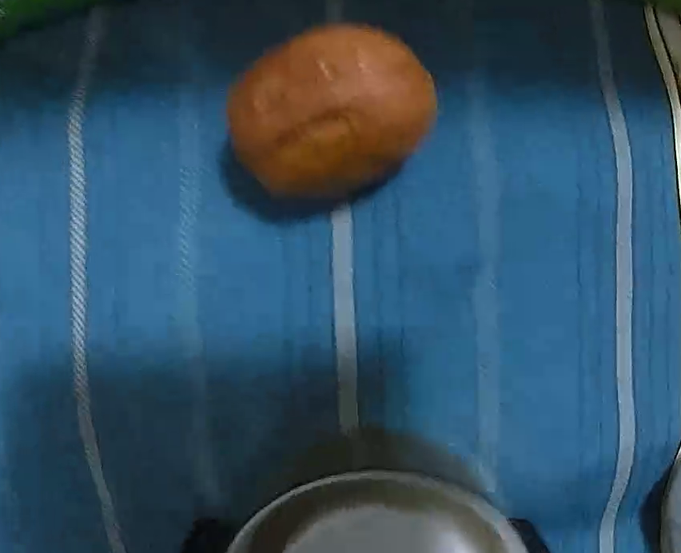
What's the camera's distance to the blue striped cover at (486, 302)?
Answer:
9.7cm
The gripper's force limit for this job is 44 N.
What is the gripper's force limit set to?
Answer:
44 N
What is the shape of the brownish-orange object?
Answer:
Rounded, roughly oval
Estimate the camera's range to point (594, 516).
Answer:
9.5cm
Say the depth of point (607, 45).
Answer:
9.9cm
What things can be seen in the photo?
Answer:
A brownish-orange rounded object that looks like a bread roll, part of a round metal container with dark handles, and a blue striped cloth.
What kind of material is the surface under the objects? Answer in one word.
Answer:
Fabric
